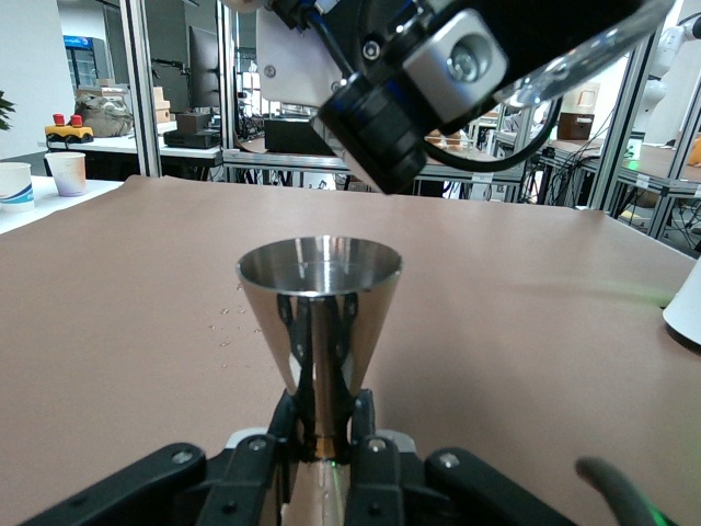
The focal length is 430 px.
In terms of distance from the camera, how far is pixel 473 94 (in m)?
0.185

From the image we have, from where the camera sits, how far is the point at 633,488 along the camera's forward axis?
11.53 inches

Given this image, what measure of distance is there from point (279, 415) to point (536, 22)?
184 mm

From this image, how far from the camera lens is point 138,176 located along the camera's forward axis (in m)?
1.095

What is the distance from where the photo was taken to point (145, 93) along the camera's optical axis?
3.284 feet

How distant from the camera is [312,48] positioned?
0.223 m

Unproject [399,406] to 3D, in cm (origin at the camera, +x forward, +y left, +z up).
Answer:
(35.9, -3.8, -11.7)

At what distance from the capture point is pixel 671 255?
784 mm

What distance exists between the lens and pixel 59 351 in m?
0.398

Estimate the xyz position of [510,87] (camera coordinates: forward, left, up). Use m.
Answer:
(0.192, -0.072, 0.082)

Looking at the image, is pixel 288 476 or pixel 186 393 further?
pixel 186 393

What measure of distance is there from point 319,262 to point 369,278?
0.018m

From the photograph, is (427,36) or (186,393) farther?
(186,393)

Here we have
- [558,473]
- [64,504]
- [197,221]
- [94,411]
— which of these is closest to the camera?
[64,504]

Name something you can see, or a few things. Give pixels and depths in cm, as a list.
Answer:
- cup (320,312): 10.0 cm

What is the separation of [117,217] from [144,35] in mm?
473

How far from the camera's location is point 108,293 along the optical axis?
20.10 inches

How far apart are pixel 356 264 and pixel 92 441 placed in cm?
28.2
